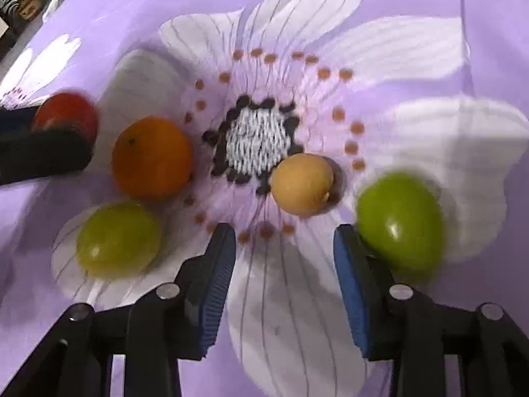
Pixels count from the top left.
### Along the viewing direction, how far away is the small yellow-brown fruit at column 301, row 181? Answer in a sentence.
The small yellow-brown fruit at column 301, row 181 sits about 12.4 cm away.

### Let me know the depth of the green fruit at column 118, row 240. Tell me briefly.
Roughly 11.6 cm.

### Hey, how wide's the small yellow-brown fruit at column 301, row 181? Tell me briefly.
The small yellow-brown fruit at column 301, row 181: about 2.5 cm.

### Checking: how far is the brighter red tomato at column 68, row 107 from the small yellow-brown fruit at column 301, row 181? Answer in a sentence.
I get 9.7 cm.

